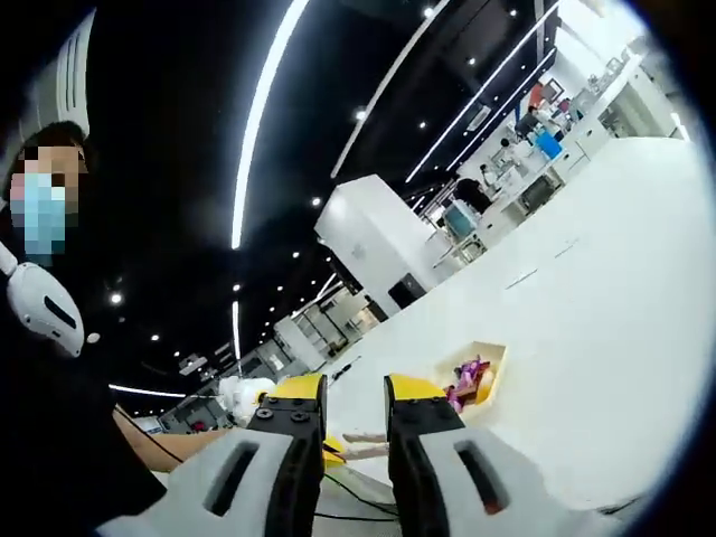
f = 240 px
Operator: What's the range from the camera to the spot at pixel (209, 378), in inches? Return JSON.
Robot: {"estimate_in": 214.5}
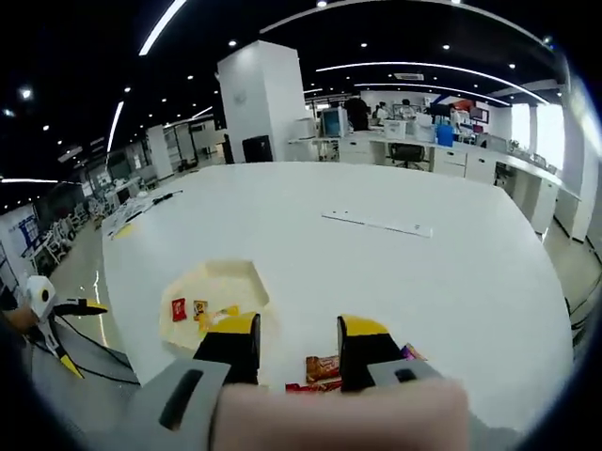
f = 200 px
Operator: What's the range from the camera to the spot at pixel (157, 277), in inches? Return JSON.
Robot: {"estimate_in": 15.4}
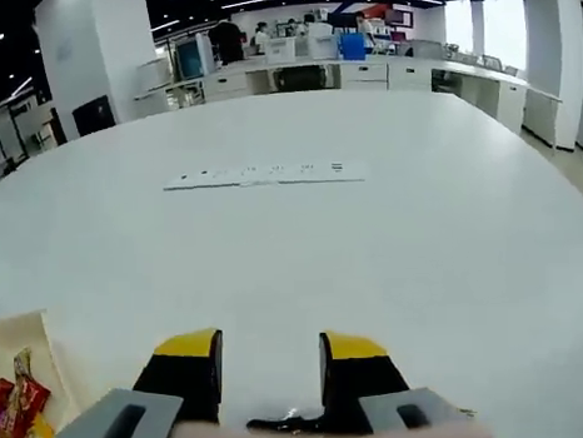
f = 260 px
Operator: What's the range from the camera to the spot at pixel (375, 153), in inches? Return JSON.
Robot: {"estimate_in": 15.3}
